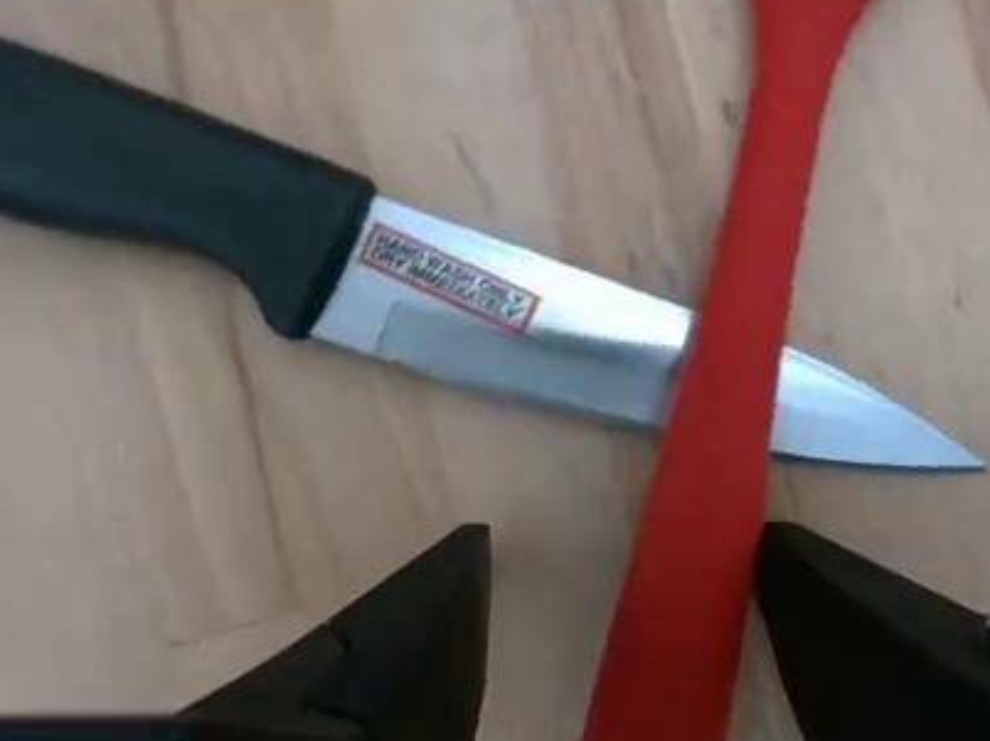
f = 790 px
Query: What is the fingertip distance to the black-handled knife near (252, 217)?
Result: 65 mm
